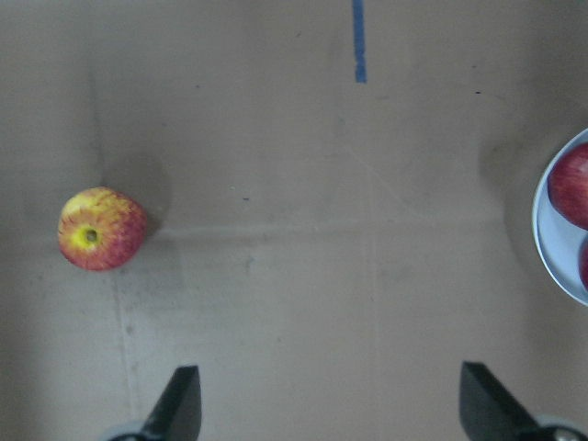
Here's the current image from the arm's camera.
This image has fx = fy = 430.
**Question:** From the camera, how far is the spot at pixel (14, 40) in inches?
**Answer:** ~15.4 in

**Question:** please estimate depth for the spot at pixel (293, 352)
Answer in inches.
**Answer:** ~16.8 in

**Question:** what is distance of the spot at pixel (69, 350) to the camera
Answer in inches.
**Answer:** ~16.8 in

**Question:** What's the distance from my viewpoint to the spot at pixel (167, 130) in inches?
**Answer:** ~15.8 in

**Question:** distance from camera to the spot at pixel (309, 182) in inches?
**Answer:** ~16.0 in

**Question:** What is the distance between the camera and the spot at pixel (519, 21) in inches?
**Answer:** ~15.2 in

